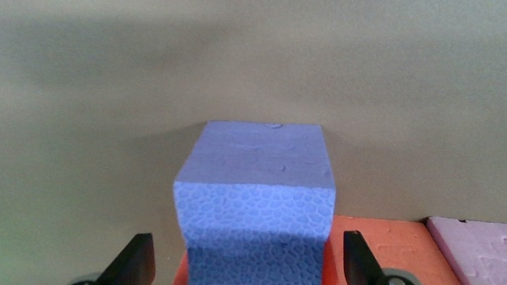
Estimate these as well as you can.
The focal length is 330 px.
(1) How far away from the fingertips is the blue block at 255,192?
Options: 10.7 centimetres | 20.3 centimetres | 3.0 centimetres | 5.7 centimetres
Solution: 5.7 centimetres
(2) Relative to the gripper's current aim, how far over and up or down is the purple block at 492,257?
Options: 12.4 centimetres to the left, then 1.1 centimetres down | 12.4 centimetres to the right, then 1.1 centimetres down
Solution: 12.4 centimetres to the right, then 1.1 centimetres down
